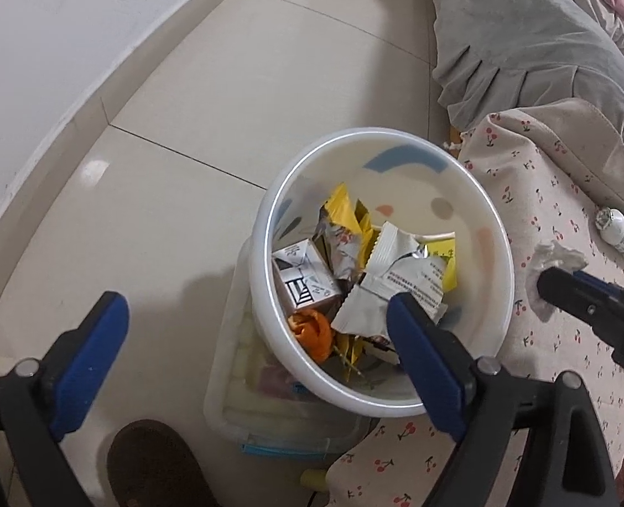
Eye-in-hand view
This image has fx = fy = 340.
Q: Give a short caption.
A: Looking down into a bin of rubbish
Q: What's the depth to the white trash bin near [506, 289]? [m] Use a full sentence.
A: From the lens, the white trash bin near [506, 289] is about 0.214 metres away.
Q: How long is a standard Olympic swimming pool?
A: 50 metres
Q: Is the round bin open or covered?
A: Open
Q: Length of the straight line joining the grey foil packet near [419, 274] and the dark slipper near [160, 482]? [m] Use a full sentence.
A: A string stretched from the grey foil packet near [419, 274] to the dark slipper near [160, 482] would measure 0.341 metres.
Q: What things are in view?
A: A round bin with wrappers and a small box in it, a clear plastic container, patterned fabric, a tiled floor, a dark shoe tip and gripper jaws.
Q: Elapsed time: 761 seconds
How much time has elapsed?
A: 761 seconds
